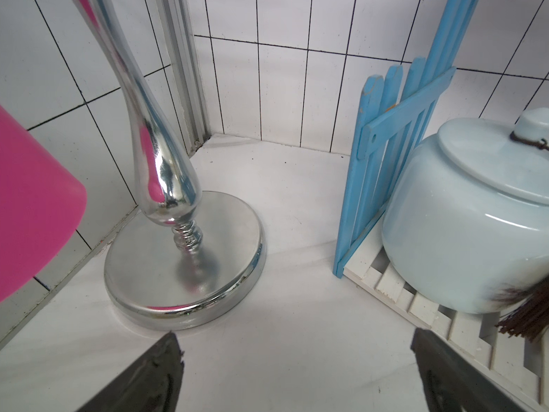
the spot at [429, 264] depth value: 7 inches
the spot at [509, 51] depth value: 10 inches
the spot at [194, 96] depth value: 16 inches
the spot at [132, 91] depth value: 6 inches
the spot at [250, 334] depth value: 8 inches
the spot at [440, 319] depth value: 8 inches
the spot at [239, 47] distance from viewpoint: 14 inches
